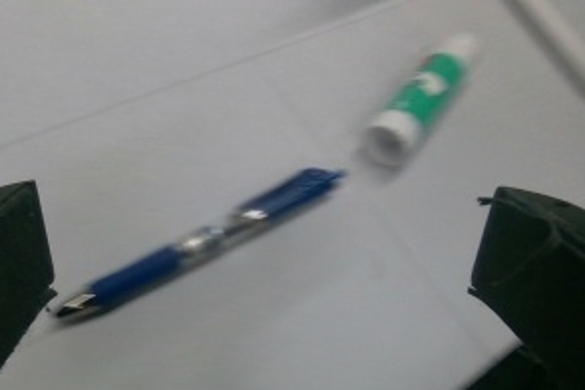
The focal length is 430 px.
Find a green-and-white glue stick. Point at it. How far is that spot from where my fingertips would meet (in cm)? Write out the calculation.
Where the fingertips would meet: at (252, 220), depth ≈ 10.8 cm
Green-and-white glue stick: at (394, 134), depth ≈ 20.9 cm
Forward = object depth - fingertip depth = 20.9 - 10.8 = 10.1 cm
Right of the fingertips ≈ 7.4 cm
Down from the fingertips ≈ -4.6 cm
Total distance = √(forward² + right² + down²) = √(10.1² + 7.4² + (-4.6)²) = 13.3 cm
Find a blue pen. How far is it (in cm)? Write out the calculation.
Position in the image: (307, 186)
Edges: (62, 318), (336, 171)
Size in pixels = √((336 - 62)² + (318 - 171)²) = 311 px
Real size ≈ 14.1 cm
Distance from the camera = focal length · real size / size in pixels = 430 · 14.1 / 311 = 19.5 cm
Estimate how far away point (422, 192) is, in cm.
22.4
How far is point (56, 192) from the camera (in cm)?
19.6
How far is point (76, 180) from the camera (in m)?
0.201
